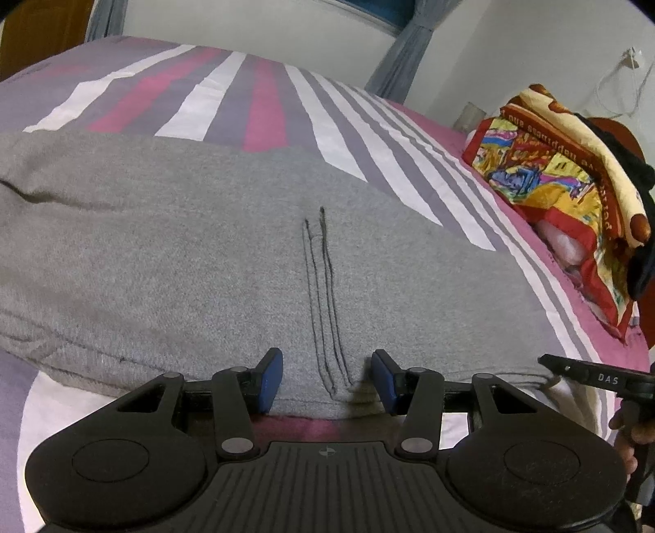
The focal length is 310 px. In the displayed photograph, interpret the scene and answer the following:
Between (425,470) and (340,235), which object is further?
(340,235)

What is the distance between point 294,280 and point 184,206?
0.295 feet

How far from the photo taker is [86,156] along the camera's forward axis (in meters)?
0.169

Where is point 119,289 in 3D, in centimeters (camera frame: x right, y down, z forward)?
(-10.2, 0.0, 12.1)

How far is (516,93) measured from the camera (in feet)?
3.678

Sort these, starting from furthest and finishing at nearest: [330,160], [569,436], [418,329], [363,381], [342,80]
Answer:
[342,80], [330,160], [418,329], [363,381], [569,436]

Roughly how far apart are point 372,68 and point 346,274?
1.846m

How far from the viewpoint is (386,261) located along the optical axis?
21.1cm

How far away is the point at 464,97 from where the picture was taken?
1.456 metres

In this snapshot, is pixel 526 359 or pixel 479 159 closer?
pixel 526 359

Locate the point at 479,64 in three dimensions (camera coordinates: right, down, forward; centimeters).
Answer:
(93.0, -139.2, 130.1)

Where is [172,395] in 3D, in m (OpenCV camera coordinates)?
(-0.046, 0.031, 0.076)

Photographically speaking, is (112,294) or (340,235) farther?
(340,235)

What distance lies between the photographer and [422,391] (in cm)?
8.6

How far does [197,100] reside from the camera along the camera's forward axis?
329 mm

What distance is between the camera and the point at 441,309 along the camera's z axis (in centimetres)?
20.0

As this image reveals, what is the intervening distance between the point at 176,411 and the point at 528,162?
0.916 metres

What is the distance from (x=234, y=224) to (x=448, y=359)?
158 mm

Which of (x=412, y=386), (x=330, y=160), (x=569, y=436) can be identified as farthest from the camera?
(x=330, y=160)

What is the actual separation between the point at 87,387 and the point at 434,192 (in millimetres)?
450

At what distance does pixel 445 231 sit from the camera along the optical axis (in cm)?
29.1

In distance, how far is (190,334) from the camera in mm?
125

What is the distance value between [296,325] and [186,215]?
0.328ft
